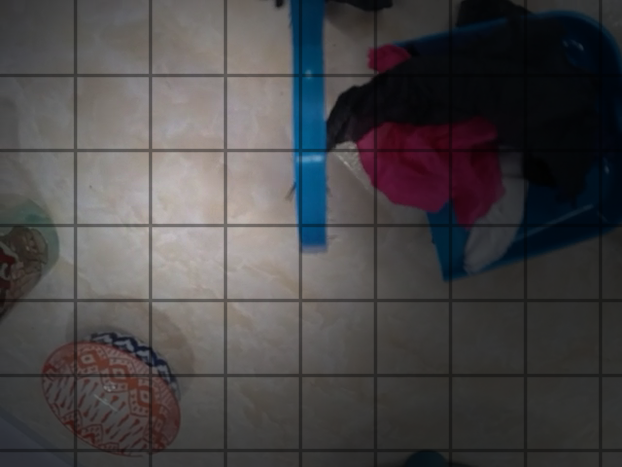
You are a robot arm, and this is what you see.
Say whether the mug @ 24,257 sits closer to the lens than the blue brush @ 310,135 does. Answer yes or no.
No.
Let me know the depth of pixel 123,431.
0.393 m.
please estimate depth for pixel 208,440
0.438 m.
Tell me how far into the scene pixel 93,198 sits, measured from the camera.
0.354 m.
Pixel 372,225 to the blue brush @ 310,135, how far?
0.236 m.
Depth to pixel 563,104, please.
0.183 m.
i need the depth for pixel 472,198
0.209 m.
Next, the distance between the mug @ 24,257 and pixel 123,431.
0.175 m.
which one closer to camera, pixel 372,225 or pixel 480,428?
Pixel 372,225.
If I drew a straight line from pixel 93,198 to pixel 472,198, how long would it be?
0.276 m.
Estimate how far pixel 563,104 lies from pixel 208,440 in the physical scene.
0.406 m.
